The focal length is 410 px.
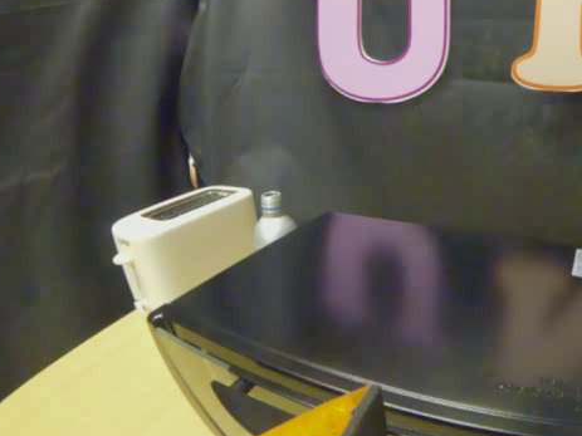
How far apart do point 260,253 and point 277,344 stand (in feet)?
0.384

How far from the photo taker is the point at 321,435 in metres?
0.110

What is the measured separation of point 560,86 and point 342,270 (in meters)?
0.416

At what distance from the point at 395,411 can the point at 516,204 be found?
0.486m

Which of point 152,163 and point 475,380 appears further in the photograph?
point 152,163

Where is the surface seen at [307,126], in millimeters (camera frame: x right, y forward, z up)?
(21, 732, 185)

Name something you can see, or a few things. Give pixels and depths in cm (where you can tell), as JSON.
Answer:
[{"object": "small bottle", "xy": [270, 220], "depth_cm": 48.9}, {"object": "toaster oven", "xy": [446, 317], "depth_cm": 20.0}, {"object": "wooden table", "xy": [81, 417]}, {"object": "white pop-up toaster", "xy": [182, 239], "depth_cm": 52.8}]

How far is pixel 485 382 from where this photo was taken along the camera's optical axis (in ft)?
0.483

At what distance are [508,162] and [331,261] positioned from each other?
14.91 inches

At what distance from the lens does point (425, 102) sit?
57.0 cm

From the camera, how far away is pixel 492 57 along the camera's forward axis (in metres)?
0.477

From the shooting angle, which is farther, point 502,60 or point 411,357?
point 502,60

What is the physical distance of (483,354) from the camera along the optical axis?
165 mm

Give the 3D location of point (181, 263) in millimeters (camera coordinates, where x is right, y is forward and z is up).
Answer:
(-150, 533, -63)

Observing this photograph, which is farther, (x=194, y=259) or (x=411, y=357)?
(x=194, y=259)

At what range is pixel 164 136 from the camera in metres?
0.877

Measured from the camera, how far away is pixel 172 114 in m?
0.880

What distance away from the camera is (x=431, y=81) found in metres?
0.552
